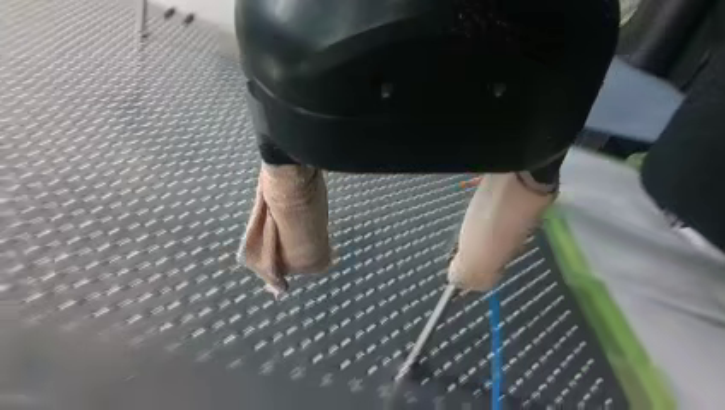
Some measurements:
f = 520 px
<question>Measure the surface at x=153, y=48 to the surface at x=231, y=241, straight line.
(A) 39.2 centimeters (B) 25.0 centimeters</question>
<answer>A</answer>
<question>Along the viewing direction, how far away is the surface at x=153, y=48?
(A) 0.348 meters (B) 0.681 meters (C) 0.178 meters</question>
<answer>B</answer>
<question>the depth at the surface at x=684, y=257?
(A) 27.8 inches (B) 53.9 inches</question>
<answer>A</answer>
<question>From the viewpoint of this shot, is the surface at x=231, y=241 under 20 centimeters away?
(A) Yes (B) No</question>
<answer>B</answer>
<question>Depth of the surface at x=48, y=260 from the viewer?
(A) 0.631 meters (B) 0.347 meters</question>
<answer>B</answer>
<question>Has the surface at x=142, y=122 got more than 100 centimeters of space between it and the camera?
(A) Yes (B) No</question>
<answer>B</answer>
